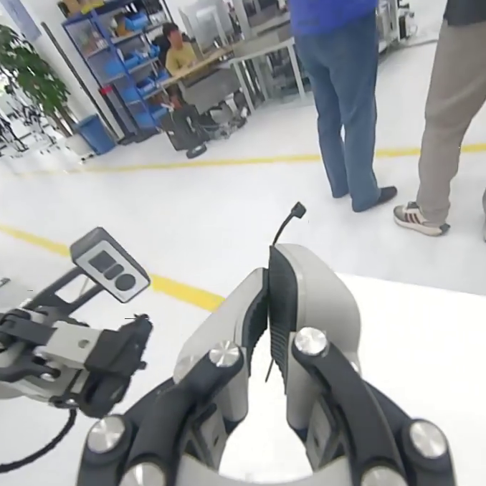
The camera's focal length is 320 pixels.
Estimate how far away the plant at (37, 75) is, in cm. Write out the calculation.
Real size ≈ 53.5 cm
Edge pixels: (22, 90), (49, 64)
Size in pixels = √((49 − 22)² + (90 − 64)²) = 37 px
Distance from the camera = focal length × real size / size in pixels = 320 × 53.5 / 37 = 462.7 cm
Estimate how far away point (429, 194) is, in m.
1.358
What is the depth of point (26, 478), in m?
1.308
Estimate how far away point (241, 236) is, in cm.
205.8
